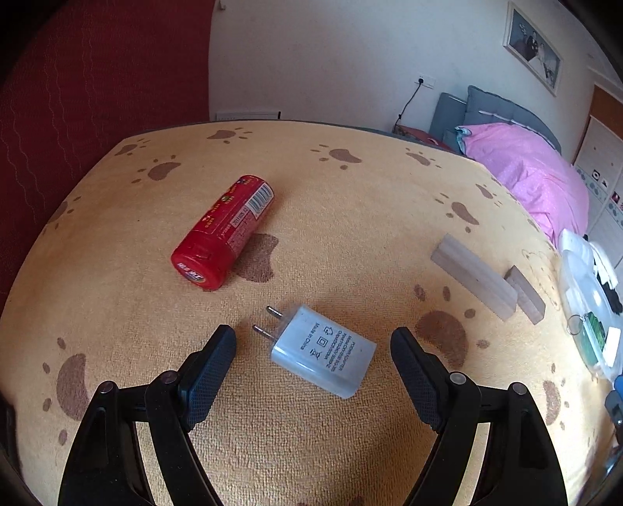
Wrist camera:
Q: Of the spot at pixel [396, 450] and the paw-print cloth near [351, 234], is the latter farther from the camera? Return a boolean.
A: true
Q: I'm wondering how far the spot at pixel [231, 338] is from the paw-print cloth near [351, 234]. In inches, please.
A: 4.8 inches
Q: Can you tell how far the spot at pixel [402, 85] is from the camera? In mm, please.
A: 1205 millimetres
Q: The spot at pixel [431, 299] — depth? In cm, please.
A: 15.6 centimetres
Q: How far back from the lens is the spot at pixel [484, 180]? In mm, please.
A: 364 millimetres
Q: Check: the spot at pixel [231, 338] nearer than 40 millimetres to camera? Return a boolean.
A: false
